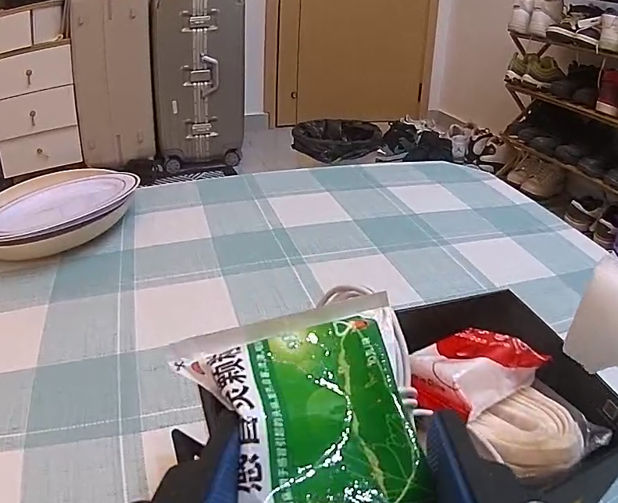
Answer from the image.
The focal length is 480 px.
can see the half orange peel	no
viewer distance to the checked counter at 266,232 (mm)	468
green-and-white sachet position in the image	337,428
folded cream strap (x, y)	524,432
